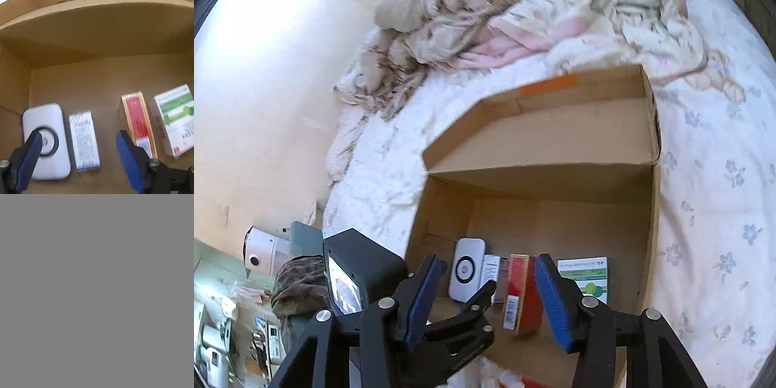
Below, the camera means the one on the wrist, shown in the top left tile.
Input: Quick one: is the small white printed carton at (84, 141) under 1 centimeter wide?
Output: No.
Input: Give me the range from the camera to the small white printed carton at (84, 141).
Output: About 17.2 centimeters.
